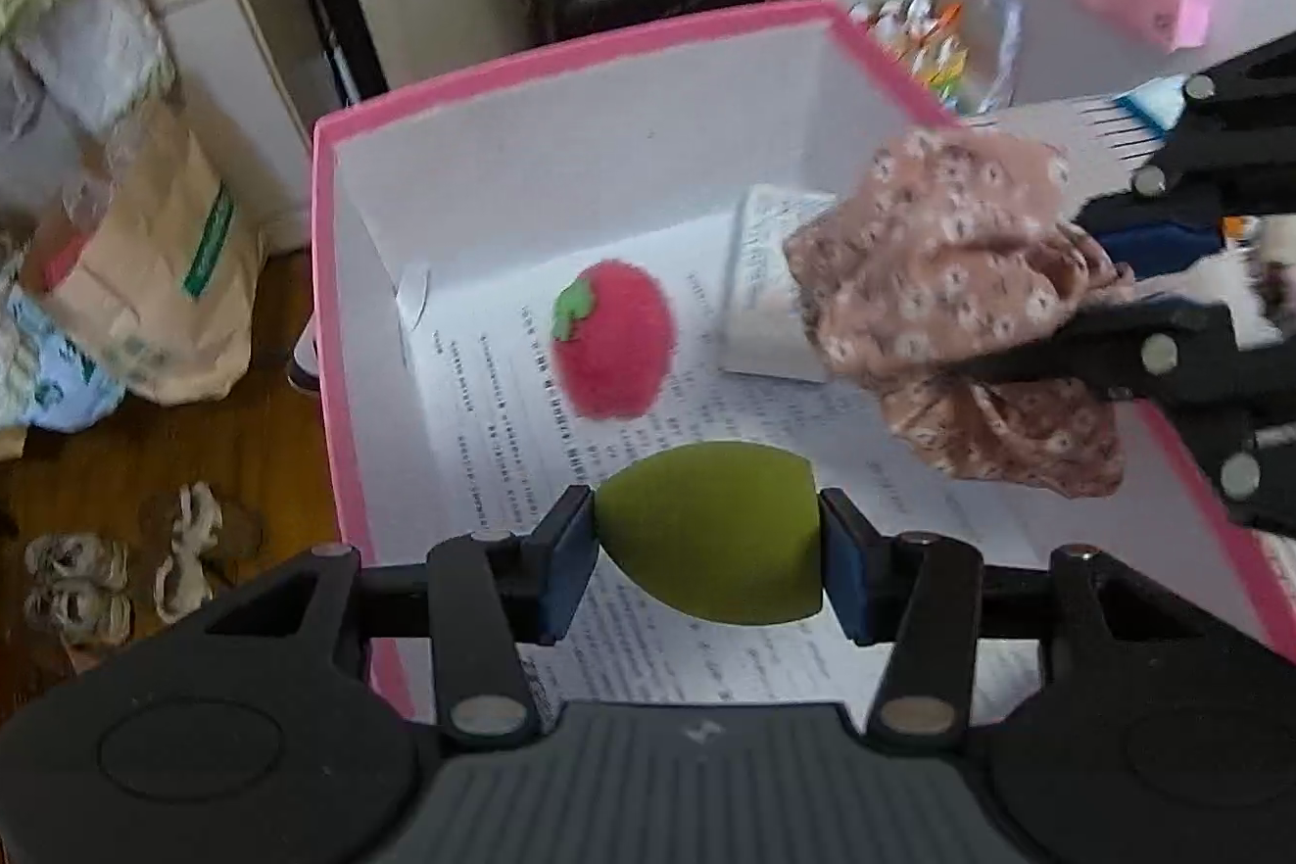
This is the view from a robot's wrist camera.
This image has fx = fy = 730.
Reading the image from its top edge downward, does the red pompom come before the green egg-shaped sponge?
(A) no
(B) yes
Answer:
(B) yes
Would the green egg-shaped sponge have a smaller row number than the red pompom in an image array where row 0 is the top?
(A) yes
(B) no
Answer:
(B) no
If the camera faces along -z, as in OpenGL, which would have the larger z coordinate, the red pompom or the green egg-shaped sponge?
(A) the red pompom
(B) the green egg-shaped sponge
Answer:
(B) the green egg-shaped sponge
